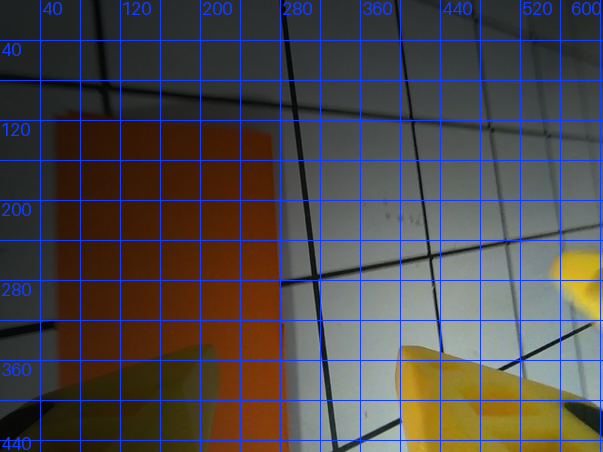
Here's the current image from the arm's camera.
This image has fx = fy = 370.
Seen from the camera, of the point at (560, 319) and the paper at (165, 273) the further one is the point at (560, 319).
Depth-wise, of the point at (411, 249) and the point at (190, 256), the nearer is the point at (190, 256).
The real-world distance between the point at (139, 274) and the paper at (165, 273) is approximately 11 millimetres.
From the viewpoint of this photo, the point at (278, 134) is 210 millimetres away.
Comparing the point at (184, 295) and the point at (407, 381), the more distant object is the point at (184, 295).
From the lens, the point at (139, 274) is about 166 millimetres away.
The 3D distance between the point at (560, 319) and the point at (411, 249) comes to 212 millimetres.
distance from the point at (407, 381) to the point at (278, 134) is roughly 158 millimetres
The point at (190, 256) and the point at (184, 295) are 18 millimetres apart.
